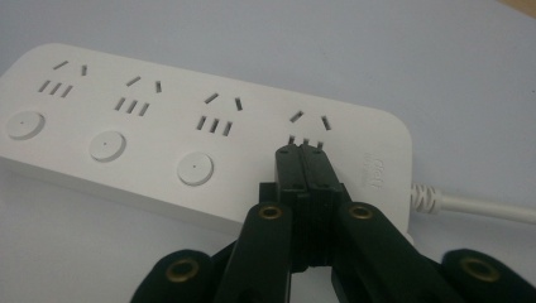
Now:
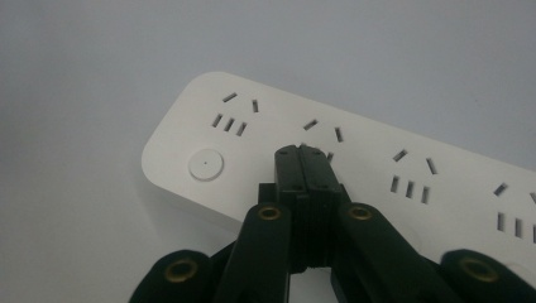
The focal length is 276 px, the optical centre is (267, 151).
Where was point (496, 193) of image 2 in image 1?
[292, 120]
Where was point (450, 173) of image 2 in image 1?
[255, 108]
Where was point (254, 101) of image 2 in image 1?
[86, 66]
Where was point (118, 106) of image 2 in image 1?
out of view
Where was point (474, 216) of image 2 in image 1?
[268, 141]
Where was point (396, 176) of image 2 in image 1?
[204, 115]
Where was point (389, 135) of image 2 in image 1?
[206, 82]
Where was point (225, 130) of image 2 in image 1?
[52, 94]
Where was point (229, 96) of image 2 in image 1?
[61, 64]
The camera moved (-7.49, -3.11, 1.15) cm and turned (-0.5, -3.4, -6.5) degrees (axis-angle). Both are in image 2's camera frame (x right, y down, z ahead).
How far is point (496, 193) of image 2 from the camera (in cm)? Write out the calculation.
Match in image 1: (292, 120)
Lens distortion: small
With the camera's turn undone = (292, 120) rotated by (0.5, 3.4, 6.5) degrees = (312, 121)
Parallax in x = 312 - 496 = -184 px
Pixels from centre = 312 - 267 = 45 px
Depth = (focal length * move right - pixels from centre * move ahead) / parallax = (276 * (-7.49) - 45 * 1.15) / (-184) = (-2067.24 - 51.75) / (-184) = -2118.99 / (-184) = 11.5 cm
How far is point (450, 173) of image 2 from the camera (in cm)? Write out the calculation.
Match in image 1: (255, 108)
Lens distortion: small
With the camera's turn undone = (255, 108) rotated by (0.5, 3.4, 6.5) degrees = (276, 105)
Parallax in x = 276 - 450 = -174 px
Pixels from centre = 276 - 267 = 9 px
Depth = (focal length * move right - pixels from centre * move ahead) / parallax = (276 * (-7.49) - 9 * 1.15) / (-174) = (-2067.24 - 10.35) / (-174) = -2077.59 / (-174) = 11.9 cm
